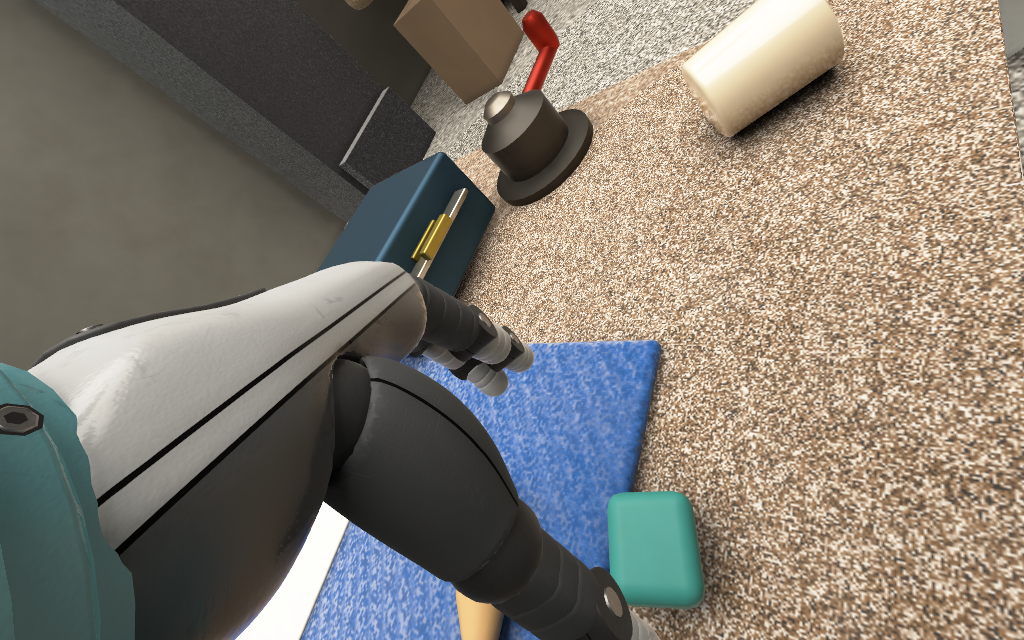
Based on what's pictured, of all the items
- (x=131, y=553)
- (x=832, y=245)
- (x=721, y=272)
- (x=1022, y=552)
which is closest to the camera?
(x=131, y=553)

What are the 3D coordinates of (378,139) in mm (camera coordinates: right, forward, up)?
(-605, 2130, 818)

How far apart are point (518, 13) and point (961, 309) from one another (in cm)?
271.7

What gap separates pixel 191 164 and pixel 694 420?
2.481 meters

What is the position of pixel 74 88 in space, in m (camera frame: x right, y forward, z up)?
(-1.707, 1.834, 0.903)

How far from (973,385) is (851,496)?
0.081m

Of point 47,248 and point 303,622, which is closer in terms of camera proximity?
point 303,622

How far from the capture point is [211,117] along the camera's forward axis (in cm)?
196.8

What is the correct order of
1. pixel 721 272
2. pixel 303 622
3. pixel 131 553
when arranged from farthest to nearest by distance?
pixel 303 622, pixel 721 272, pixel 131 553

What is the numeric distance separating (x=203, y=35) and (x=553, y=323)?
2.010m

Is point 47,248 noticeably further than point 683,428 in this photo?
Yes

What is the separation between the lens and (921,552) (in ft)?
0.715

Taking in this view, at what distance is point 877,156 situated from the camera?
32.7cm

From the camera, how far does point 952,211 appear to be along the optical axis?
0.279m

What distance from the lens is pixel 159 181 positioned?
201.0 cm

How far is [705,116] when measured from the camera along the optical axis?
18.22 inches

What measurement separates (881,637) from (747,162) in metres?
0.336

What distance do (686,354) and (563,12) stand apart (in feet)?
7.146

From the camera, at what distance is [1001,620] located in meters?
0.193

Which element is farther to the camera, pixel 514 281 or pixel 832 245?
pixel 514 281

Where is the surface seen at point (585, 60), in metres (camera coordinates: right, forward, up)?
(0.262, 1.677, 0.925)

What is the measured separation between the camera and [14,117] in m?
1.713

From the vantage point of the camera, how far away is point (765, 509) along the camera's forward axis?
0.267m
